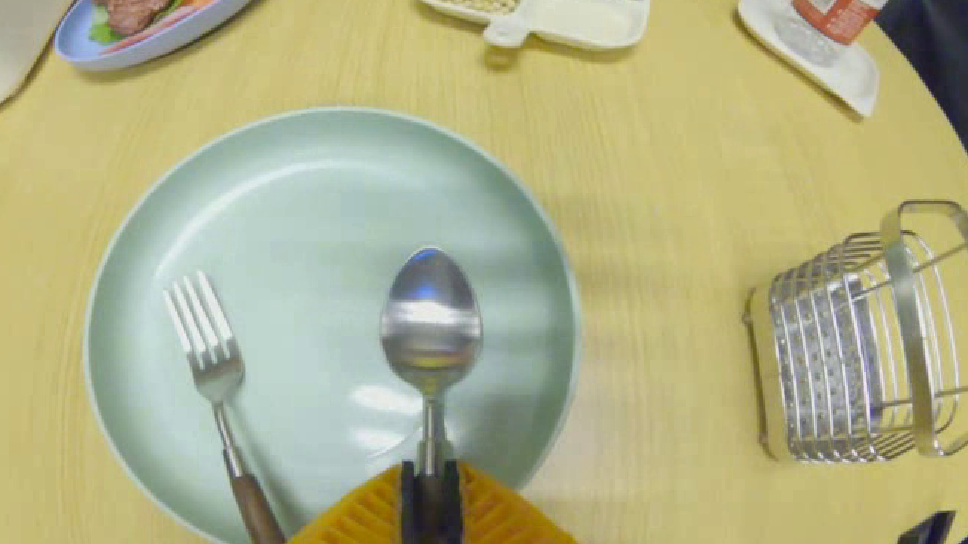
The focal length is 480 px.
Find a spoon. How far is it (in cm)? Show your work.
Position in the image: (432, 321)
Opposite edges: (395, 372), (479, 347)
Size in pixels = sqrt((479 - 395)^2 + (372 - 347)^2) = 88 px
Actual size ≈ 3.3 cm
Depth = focal length * actual size / size in pixels = 480 * 3.3 / 88 = 18.0 cm
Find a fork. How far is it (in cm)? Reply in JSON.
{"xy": [202, 324], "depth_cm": 17.9}
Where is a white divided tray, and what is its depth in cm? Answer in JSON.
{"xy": [578, 17], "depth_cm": 25.9}
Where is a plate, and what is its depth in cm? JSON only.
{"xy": [300, 205], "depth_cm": 20.3}
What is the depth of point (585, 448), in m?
0.170
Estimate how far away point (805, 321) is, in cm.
15.5
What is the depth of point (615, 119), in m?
0.240
